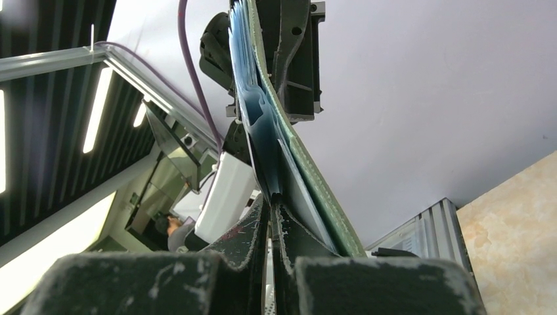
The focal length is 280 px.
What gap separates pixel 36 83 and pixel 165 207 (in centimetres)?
295.4

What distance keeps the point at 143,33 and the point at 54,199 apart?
12.110 feet

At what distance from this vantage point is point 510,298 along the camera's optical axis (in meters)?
0.39

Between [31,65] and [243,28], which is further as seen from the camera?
[31,65]

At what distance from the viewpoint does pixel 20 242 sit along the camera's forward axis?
3.26 metres

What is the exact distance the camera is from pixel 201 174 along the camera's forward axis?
81.1 cm

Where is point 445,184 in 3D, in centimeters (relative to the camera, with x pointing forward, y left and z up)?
(63.8, -37.7, -5.7)

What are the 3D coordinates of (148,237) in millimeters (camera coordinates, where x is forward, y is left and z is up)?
(4846, 2229, -1334)

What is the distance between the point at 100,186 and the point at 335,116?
441.4 centimetres

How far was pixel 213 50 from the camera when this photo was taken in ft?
1.02

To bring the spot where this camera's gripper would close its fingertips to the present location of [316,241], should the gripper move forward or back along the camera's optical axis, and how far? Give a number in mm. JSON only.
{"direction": "back", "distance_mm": 64}

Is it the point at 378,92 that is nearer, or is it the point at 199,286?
the point at 199,286

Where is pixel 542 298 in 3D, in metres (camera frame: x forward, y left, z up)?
(0.352, -0.330, -0.174)

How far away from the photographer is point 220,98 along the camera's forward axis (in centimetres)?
73.0

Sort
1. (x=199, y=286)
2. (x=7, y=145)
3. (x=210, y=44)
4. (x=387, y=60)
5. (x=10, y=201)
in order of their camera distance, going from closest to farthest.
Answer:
1. (x=199, y=286)
2. (x=210, y=44)
3. (x=387, y=60)
4. (x=7, y=145)
5. (x=10, y=201)

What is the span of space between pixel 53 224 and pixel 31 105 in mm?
1927

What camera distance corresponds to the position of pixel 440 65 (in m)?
0.53

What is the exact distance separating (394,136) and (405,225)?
0.801 ft

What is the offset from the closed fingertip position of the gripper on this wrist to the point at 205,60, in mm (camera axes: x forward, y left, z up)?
(177, 80, 135)

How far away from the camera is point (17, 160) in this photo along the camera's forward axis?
2.56 m

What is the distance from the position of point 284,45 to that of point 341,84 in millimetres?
441

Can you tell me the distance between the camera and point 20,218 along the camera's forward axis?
10.226 ft

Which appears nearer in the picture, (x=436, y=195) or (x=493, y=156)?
(x=493, y=156)

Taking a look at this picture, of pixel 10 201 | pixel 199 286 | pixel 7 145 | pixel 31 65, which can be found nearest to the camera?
pixel 199 286

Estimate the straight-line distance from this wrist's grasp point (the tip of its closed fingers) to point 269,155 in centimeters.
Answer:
3.1

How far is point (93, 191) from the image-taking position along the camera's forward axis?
13.150ft

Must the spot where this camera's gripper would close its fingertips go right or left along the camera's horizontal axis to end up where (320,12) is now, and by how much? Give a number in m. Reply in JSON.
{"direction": "right", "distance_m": 0.038}
